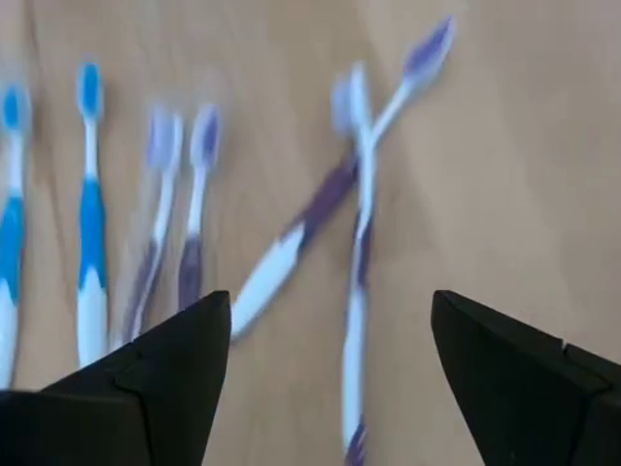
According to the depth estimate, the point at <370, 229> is 195 mm from the camera.
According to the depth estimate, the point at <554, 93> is 192 mm from the camera.
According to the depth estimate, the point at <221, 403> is 194 mm from the camera.
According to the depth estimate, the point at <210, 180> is 212 mm from the camera.
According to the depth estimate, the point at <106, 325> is 207 mm from the camera.
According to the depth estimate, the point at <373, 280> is 192 mm from the camera.
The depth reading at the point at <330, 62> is 212 mm.
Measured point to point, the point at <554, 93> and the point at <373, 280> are 117 mm apart.
